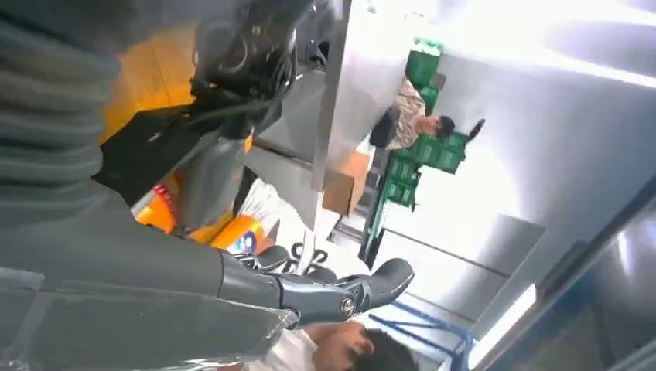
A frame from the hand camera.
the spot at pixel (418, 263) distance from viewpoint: 4.755 meters
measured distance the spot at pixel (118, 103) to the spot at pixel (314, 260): 0.624 meters
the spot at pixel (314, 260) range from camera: 0.895 meters
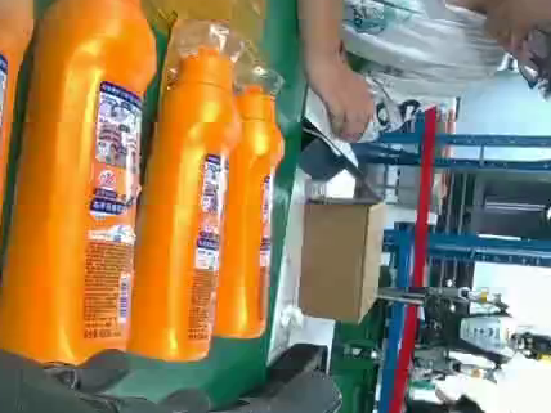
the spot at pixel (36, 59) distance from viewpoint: 0.340 meters
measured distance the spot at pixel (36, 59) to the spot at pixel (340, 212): 0.762 meters
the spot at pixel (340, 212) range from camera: 1.047 meters
